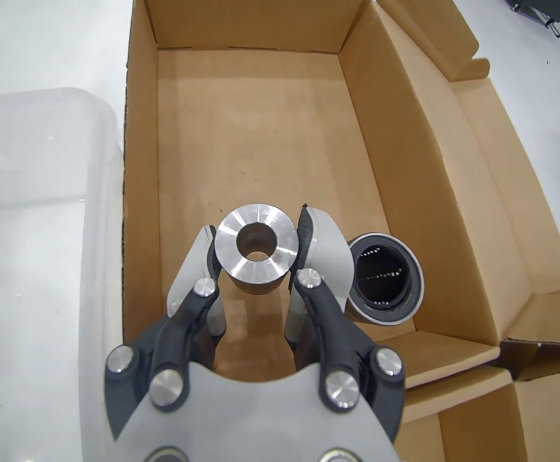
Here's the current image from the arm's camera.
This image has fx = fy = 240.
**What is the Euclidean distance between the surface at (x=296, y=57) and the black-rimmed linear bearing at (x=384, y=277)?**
25.5cm

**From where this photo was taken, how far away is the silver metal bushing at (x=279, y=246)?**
10.7cm

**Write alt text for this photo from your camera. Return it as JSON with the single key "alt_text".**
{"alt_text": "A two-fingered robot gripper around a silver metal ring above an open cardboard box, with a dark-lined cylindrical part to the right and a translucent plastic bin on the left."}

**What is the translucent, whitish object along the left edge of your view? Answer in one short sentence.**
It is a translucent plastic bin.

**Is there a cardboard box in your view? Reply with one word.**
Yes

